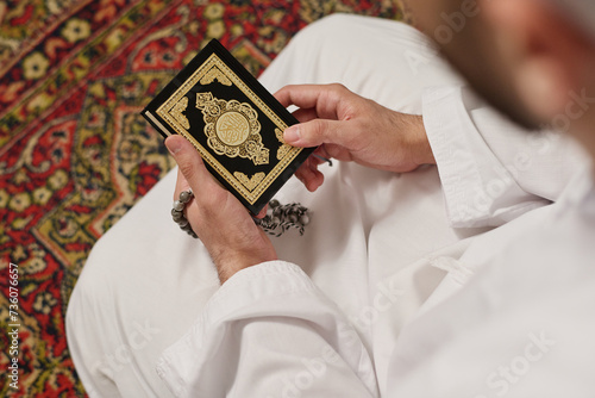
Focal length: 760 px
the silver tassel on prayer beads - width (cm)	3.2
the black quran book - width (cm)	8.4
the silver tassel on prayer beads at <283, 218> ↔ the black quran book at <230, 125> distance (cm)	10.5
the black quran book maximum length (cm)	14.0
